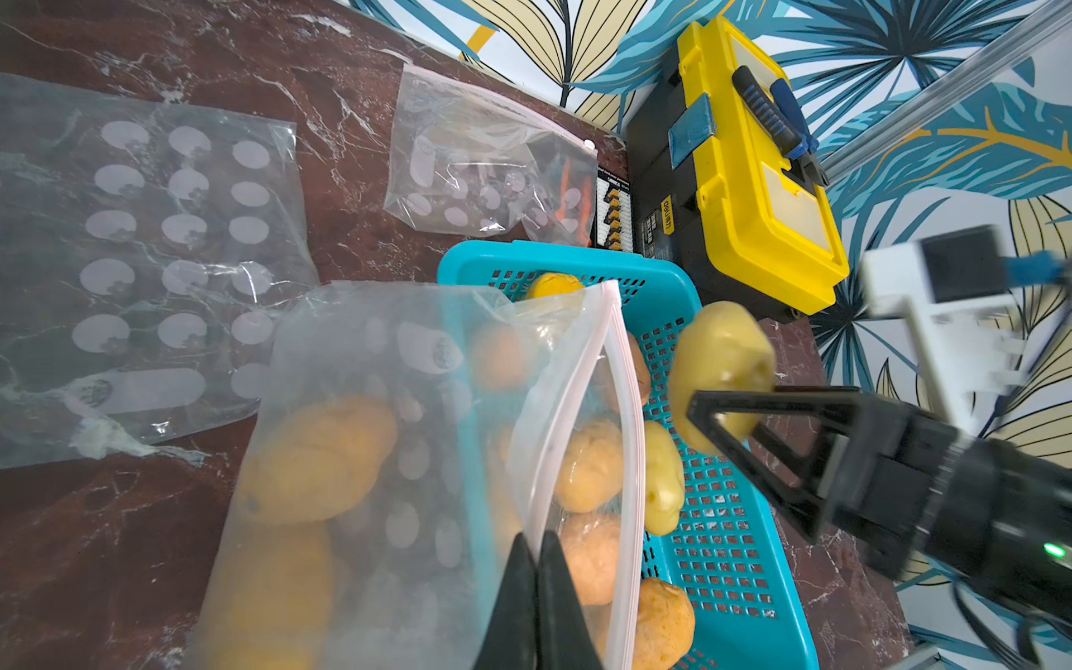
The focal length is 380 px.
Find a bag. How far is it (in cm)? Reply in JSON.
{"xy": [489, 166], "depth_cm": 44.5}
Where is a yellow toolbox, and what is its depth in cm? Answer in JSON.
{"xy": [731, 207], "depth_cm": 36.7}
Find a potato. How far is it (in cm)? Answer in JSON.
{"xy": [723, 359], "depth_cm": 23.6}
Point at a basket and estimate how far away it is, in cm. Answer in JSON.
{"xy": [720, 556], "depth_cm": 33.9}
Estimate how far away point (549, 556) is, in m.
0.082
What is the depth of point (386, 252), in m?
0.353
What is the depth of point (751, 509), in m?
0.321
